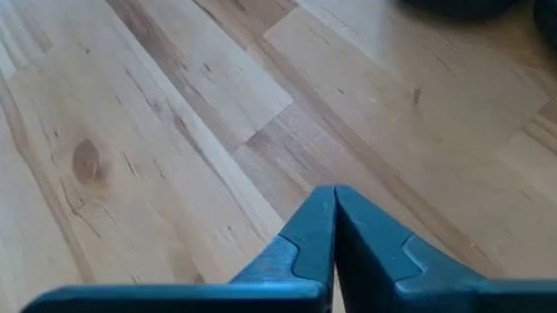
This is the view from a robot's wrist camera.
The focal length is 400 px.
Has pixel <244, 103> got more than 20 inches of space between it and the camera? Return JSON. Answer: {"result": false}
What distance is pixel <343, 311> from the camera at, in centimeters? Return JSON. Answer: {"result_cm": 16.2}
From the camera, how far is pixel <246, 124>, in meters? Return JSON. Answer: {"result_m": 0.210}
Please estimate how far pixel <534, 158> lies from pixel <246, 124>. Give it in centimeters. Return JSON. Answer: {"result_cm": 13.5}
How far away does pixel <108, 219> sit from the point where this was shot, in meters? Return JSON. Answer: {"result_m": 0.211}
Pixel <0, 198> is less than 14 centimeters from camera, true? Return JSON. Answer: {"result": false}
